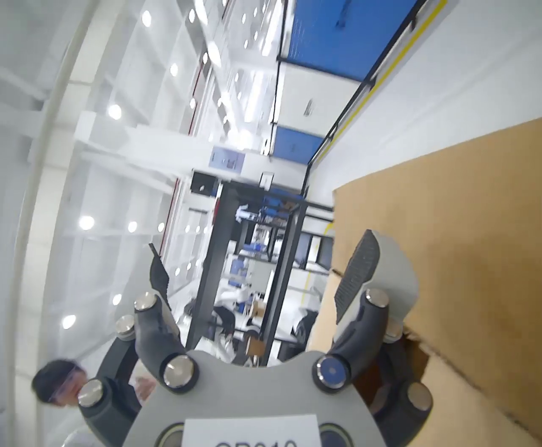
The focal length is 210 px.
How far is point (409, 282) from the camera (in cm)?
7.5
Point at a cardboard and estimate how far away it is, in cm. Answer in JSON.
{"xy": [462, 208], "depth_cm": 10.8}
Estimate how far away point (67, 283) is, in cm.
334.8
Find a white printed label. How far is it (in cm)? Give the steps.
Pixel: (285, 430)
Edges: (183, 430), (319, 430)
Size in pixels = 319 − 183 = 136 px
Physical size ≈ 3.1 cm
Distance = focal length × physical size ÷ size in pixels = 210 × 3.1 ÷ 136 = 4.8 cm
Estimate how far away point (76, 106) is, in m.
2.91
